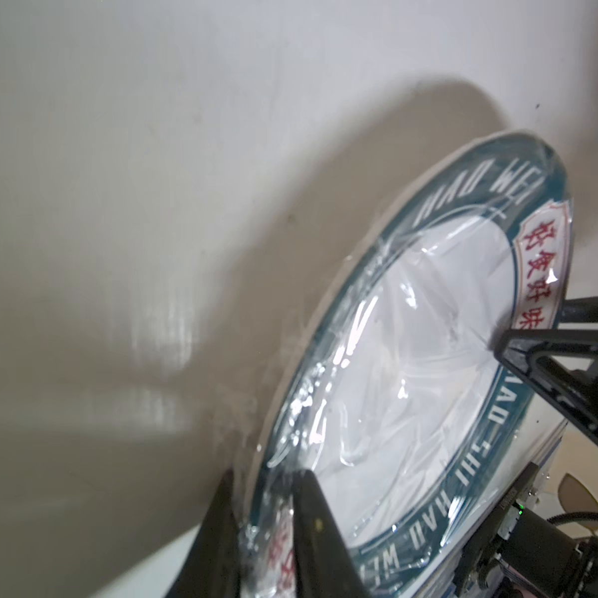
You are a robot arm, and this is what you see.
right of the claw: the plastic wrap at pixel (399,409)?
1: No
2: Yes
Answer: 2
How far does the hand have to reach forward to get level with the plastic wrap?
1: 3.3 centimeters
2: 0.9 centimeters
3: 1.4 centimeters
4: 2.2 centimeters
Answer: 1
